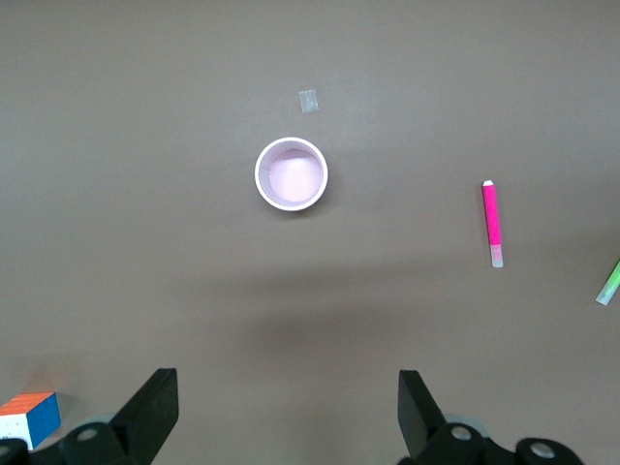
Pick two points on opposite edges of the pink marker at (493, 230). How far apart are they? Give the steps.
Actual size ≈ 13.4 cm
Opposite edges: (487, 180), (498, 267)
Apparent size = √((498 − 487)² + (267 − 180)²) = 88 px
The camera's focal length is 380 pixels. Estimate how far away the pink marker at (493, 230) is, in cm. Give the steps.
Distance = focal length × actual size / apparent size = 380 × 13.4 / 88 = 57.9 cm
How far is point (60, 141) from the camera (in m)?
0.555
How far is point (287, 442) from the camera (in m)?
0.621
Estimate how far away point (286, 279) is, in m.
0.581
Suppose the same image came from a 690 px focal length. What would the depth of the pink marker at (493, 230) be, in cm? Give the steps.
Distance = focal length × actual size / apparent size = 690 × 13.4 / 88 = 105.1 cm
